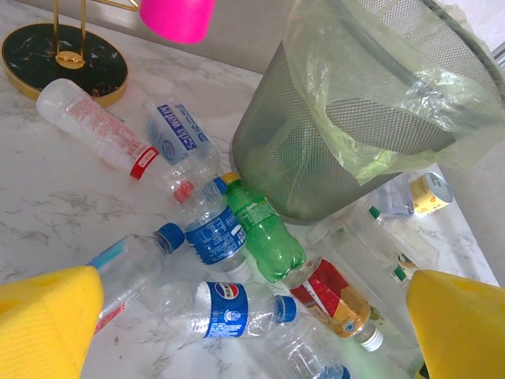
the bin @ (316, 149) z distance from camera ... 13.5 in.
the bin @ (316, 149) sideways correction ... 2.6 in to the right.
